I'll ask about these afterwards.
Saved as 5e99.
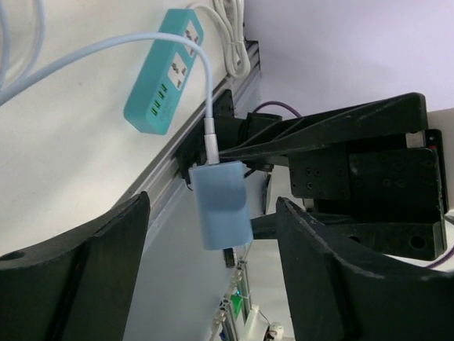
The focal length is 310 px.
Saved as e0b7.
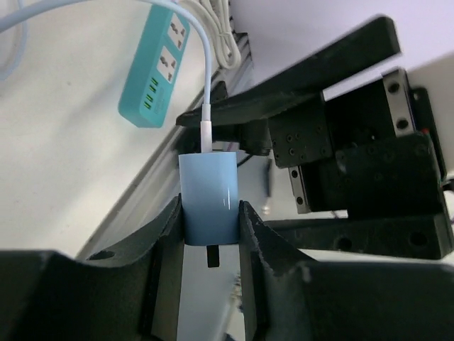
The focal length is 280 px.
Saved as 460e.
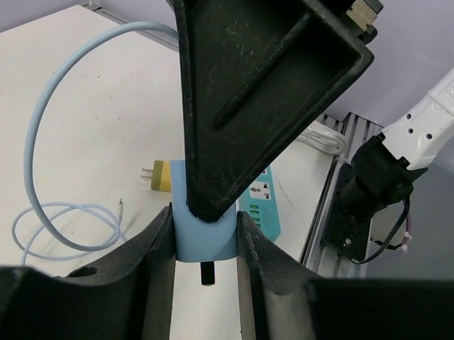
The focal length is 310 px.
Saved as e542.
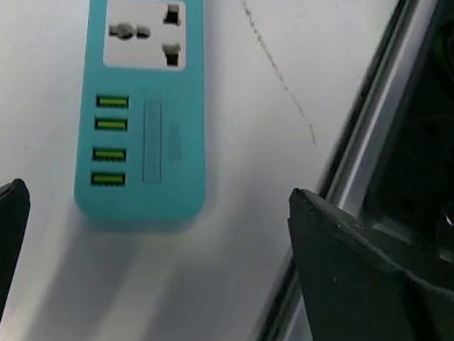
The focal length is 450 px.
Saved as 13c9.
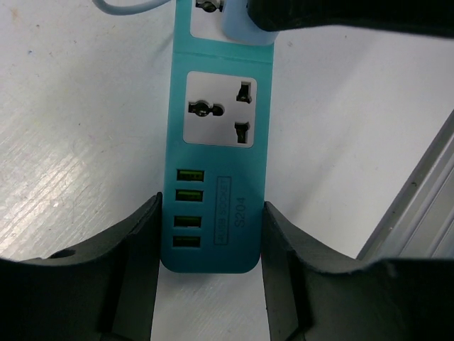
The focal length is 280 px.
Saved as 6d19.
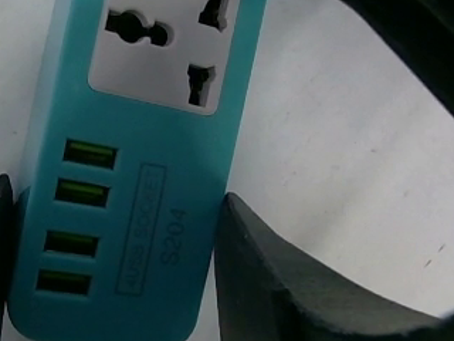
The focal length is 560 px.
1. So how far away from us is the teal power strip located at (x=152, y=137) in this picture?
It's 13.3 cm away.
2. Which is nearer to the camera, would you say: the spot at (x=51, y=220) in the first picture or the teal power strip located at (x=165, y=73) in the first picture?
Closer: the spot at (x=51, y=220) in the first picture
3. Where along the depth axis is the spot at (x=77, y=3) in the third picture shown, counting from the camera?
Estimated at 76.5 cm.
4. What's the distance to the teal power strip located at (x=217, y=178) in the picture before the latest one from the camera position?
I'd say 13.2 cm.
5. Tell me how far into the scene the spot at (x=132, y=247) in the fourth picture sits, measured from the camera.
Roughly 18.9 cm.
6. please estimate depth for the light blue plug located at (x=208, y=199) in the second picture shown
The depth is 12.3 cm.
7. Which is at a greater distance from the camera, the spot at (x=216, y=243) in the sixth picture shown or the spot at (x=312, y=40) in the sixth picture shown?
That would be the spot at (x=312, y=40) in the sixth picture shown.
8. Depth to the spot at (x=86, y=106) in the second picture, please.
Looks like 27.8 cm.
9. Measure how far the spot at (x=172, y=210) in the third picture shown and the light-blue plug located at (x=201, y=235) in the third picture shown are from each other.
Approximately 3.1 cm.
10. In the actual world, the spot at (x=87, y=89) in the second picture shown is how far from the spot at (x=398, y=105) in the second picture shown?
That's roughly 27.0 cm.
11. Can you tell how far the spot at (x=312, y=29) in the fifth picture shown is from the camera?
Maybe 18.2 cm.
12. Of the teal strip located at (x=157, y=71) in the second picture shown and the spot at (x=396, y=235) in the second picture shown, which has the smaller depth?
The spot at (x=396, y=235) in the second picture shown, by the look of it.
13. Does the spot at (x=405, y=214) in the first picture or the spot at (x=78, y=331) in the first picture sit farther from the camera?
Probably the spot at (x=405, y=214) in the first picture.
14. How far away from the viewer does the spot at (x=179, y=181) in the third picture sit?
I'd say 12.6 cm.
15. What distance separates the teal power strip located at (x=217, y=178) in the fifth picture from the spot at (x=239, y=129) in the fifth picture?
Around 2.5 cm.
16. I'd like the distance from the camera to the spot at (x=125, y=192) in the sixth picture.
About 13.2 cm from the camera.
